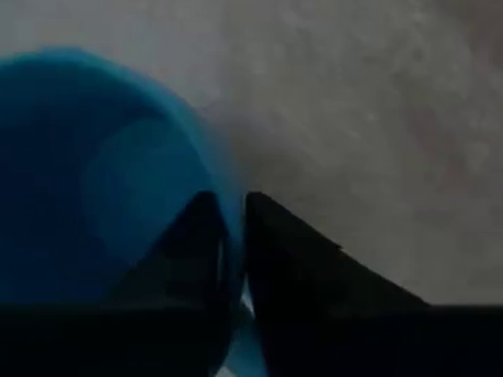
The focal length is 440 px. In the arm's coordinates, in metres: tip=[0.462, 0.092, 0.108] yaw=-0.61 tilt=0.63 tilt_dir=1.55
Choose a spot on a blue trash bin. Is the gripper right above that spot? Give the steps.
Blue trash bin: at (53, 159)
Going straight down, the gripper lands at: (292, 207)
Error right in the picture ≈ -0.065 m
Error up in the picture ≈ 0.017 m
Picture right, in the arm's axes = (cos(yaw), sin(yaw)) = (cos(-0.61), sin(-0.61)) = (0.820, -0.573)
Picture up, in the arm's axes = (-sin(yaw), cos(yaw)) = (0.573, 0.820)
Move = error right × picture right + error up × picture up = -0.065 × (0.820, -0.573) + 0.017 × (0.573, 0.820) = (-0.044, 0.051) m
New position = tip + move = (0.462, 0.092) + (-0.044, 0.051) = (0.418, 0.143) m
Length of the move = √((-0.044)² + 0.051²) = 0.067 m
Lined up (within 0.02 m)? 0.067 ≥ 0.02, so no
